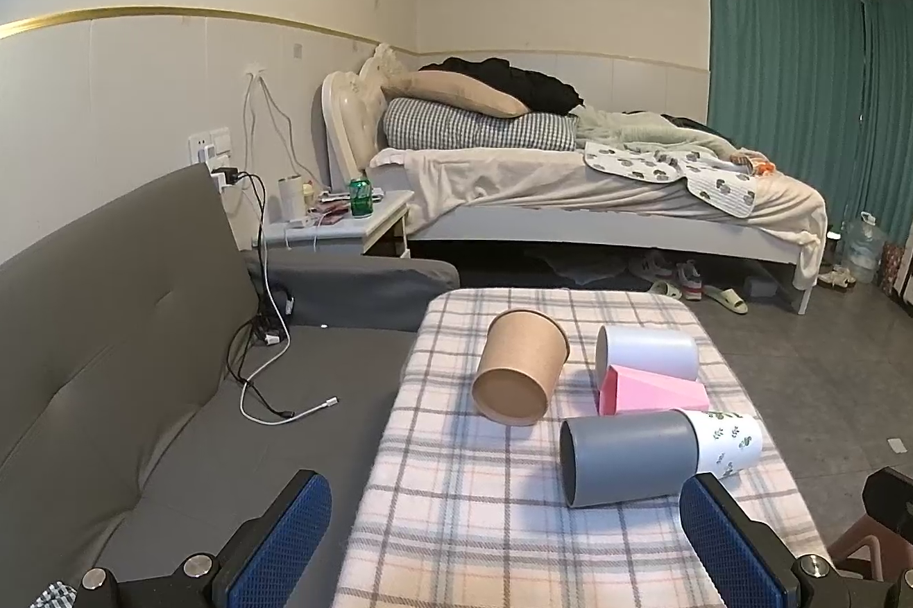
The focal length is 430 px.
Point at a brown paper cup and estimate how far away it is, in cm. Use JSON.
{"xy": [517, 376], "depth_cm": 37.5}
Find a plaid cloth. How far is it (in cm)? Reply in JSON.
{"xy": [519, 559], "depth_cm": 29.0}
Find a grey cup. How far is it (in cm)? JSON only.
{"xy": [626, 458], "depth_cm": 29.7}
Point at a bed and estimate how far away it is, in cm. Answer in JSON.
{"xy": [589, 199], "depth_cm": 152.1}
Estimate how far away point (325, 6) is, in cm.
119.5
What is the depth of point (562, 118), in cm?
167.5
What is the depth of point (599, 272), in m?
1.93
